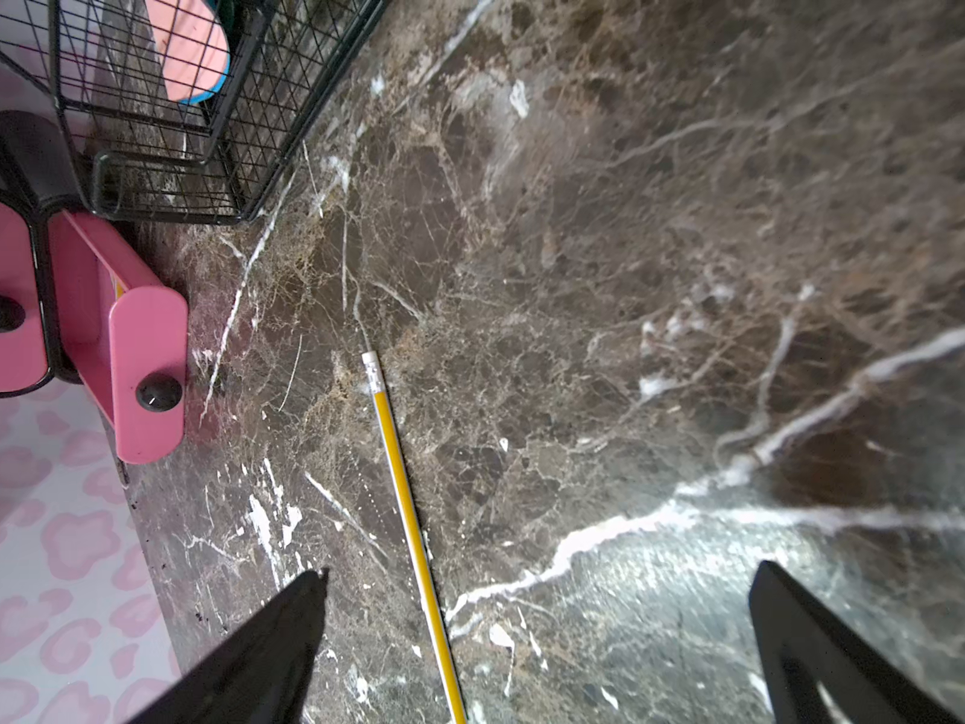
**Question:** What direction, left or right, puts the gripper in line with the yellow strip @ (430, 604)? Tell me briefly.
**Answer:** Left.

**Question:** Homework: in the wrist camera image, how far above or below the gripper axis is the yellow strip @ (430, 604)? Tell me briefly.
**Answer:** Nudge it 111 mm down.

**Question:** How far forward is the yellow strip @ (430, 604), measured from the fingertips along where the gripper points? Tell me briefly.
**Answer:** That'd be 74 mm.

